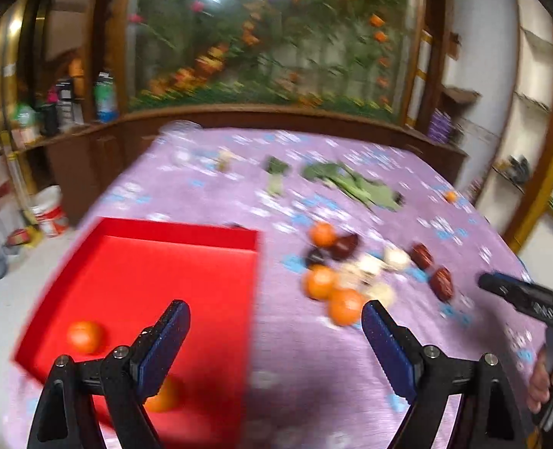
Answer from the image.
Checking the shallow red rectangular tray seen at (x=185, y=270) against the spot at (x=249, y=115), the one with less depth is the shallow red rectangular tray seen at (x=185, y=270).
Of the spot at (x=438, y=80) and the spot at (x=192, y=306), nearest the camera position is the spot at (x=192, y=306).
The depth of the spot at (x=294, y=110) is one hundred twenty-three centimetres.
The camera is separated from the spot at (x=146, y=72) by one hundred three centimetres.
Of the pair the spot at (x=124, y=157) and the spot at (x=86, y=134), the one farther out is the spot at (x=124, y=157).
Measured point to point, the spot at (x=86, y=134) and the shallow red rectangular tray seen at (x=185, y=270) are one hundred thirty-seven centimetres apart.
